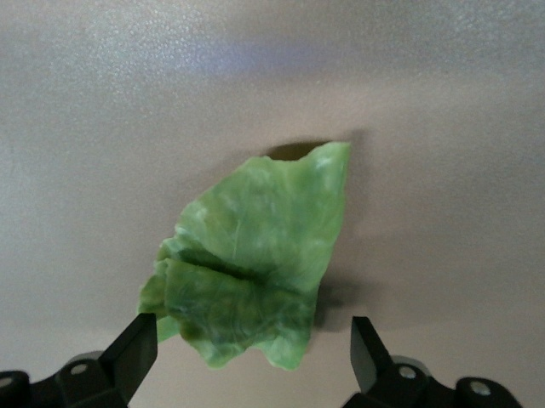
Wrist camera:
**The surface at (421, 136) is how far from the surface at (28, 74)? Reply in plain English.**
The actual distance between the surface at (28, 74) and the surface at (421, 136) is close to 14.0 centimetres.

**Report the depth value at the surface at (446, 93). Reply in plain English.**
The camera sees the surface at (446, 93) at a depth of 10.4 centimetres.

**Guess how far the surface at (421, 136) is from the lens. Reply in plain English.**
From the lens, the surface at (421, 136) is about 11.1 centimetres away.

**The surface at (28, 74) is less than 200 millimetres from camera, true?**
yes

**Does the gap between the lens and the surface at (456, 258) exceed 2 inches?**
yes

